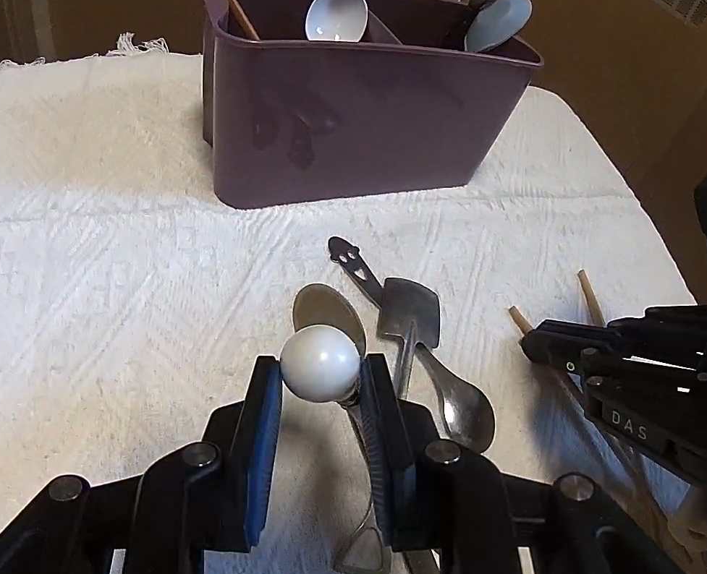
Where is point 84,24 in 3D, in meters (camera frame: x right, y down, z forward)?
(-0.580, -0.564, 0.713)

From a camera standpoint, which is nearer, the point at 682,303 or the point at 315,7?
the point at 315,7

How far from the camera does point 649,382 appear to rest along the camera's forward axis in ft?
0.51

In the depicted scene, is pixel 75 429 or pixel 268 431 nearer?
pixel 268 431

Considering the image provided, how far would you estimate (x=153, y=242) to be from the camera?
215mm

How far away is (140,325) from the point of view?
0.19m

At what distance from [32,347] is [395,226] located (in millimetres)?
209

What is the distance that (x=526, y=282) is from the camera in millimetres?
269

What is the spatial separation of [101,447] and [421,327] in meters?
0.16

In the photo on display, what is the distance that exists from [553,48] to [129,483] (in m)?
0.82

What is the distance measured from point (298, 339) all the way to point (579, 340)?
0.524 ft

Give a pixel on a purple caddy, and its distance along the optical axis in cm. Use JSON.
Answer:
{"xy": [367, 123], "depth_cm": 21.8}

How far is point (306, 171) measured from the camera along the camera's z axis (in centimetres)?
23.4

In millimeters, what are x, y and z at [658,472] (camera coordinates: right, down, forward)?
(194, 120, 215)

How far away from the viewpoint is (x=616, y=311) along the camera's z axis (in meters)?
0.28

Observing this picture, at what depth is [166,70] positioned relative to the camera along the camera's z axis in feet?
0.96

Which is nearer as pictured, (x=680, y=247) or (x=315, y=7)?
(x=315, y=7)

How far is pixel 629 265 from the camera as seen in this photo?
1.018 feet
